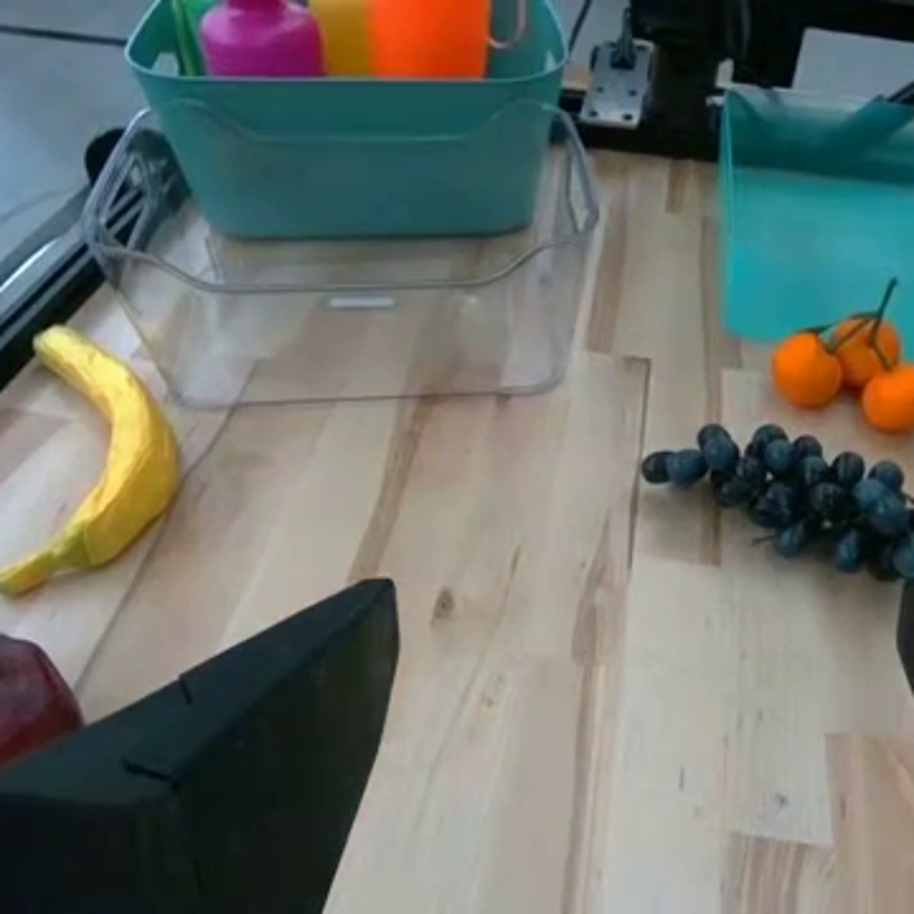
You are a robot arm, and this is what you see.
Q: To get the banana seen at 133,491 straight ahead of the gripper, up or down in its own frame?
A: down
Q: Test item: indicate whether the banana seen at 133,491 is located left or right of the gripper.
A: left
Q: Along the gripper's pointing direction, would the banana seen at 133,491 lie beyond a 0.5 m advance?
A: no
